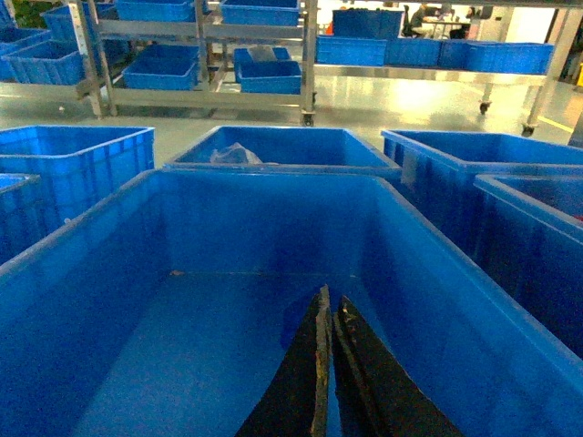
[request] dist the spot at pixel column 488, row 170 to the empty blue bin at column 227, row 346?
[reply] 17.6 in
[request] How far away does the empty blue bin at column 227, row 346 sit from the point where this was shot?
[reply] 16.6 in
[request] Depth of the spot at pixel column 158, row 227 from the viewer?
[reply] 19.8 in
[request] What's farther from the viewpoint: the spot at pixel column 92, row 198 or the spot at pixel column 488, row 170?
[reply] the spot at pixel column 92, row 198
